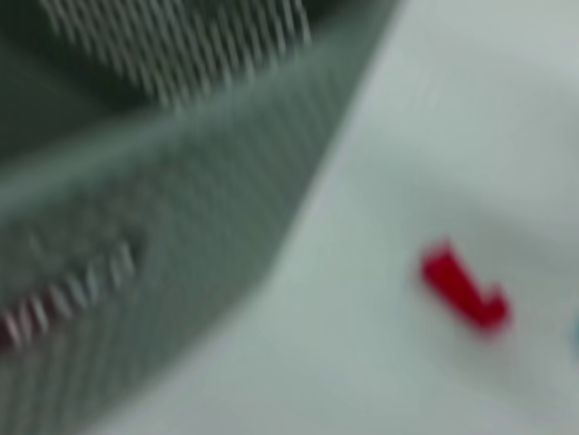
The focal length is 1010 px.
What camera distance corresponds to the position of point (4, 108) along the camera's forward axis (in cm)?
50.2

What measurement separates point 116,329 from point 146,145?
0.274 feet

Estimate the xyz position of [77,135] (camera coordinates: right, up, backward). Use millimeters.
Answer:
(-106, 41, -501)

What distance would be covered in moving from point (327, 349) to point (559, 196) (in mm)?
221

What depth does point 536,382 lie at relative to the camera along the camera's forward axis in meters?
0.464

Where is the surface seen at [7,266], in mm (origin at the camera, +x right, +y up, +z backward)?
(-67, -12, -236)

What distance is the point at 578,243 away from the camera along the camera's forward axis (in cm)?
56.4

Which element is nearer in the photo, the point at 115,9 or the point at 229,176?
the point at 229,176

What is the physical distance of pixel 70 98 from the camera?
52.1 centimetres

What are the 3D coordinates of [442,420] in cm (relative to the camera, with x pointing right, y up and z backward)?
(6.4, -8.6, -42.7)

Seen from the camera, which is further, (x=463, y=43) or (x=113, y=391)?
(x=463, y=43)

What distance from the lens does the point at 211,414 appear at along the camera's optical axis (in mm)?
393

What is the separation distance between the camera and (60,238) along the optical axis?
248mm

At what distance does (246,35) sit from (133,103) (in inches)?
3.23

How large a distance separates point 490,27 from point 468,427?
1.330ft

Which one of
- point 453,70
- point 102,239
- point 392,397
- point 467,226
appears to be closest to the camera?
point 102,239

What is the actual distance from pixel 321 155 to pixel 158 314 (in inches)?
3.52

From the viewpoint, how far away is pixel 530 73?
0.715 m

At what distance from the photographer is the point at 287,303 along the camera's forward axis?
457mm

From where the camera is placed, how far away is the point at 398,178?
0.565 m

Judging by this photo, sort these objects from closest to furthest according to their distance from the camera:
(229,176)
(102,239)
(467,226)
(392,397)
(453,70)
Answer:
1. (102,239)
2. (229,176)
3. (392,397)
4. (467,226)
5. (453,70)

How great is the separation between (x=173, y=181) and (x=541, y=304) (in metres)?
0.285

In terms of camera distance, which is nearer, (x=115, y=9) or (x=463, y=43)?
(x=115, y=9)
